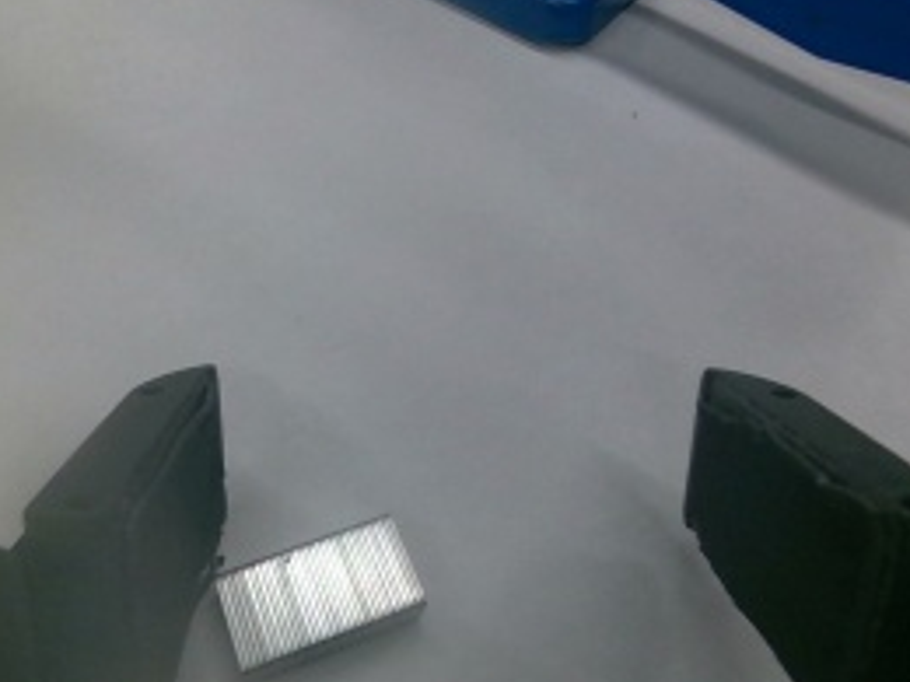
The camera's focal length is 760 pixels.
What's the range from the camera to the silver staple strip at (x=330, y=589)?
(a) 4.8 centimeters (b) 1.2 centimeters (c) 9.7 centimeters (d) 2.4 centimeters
c

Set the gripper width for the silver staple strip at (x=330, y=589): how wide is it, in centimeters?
1.3 centimeters

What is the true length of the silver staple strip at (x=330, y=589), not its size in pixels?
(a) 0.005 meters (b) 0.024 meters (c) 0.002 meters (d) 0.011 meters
b

